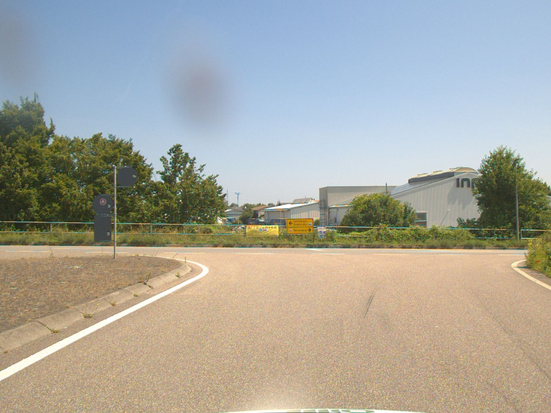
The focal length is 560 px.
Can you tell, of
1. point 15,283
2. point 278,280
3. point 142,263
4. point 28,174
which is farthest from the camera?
point 28,174

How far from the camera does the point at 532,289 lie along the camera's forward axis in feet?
36.5

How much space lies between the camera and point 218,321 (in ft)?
25.2

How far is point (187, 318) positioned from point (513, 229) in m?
37.5

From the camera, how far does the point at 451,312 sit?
8265 mm

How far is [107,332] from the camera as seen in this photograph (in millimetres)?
6998

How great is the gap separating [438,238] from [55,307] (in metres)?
33.4

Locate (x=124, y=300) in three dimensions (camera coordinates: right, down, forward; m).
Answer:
(-2.54, 1.52, 9.50)

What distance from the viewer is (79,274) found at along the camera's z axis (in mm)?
12175

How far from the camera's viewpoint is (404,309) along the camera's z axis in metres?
8.54

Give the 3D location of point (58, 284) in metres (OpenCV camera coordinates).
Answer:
(-4.02, 1.37, 10.49)

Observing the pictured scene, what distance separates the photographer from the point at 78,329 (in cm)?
724

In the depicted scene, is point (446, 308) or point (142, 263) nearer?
point (446, 308)

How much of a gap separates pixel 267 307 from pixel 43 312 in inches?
127

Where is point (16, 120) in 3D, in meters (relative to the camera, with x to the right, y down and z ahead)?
(-17.09, -5.39, 37.49)

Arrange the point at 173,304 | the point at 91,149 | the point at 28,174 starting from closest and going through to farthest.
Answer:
the point at 173,304 → the point at 28,174 → the point at 91,149

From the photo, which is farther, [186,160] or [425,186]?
[425,186]

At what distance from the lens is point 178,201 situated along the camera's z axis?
3783cm

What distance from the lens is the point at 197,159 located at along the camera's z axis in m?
41.3

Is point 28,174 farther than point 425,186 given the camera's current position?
No

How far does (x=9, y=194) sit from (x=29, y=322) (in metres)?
31.7

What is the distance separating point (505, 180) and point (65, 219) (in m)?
31.2

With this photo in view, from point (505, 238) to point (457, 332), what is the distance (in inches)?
1422
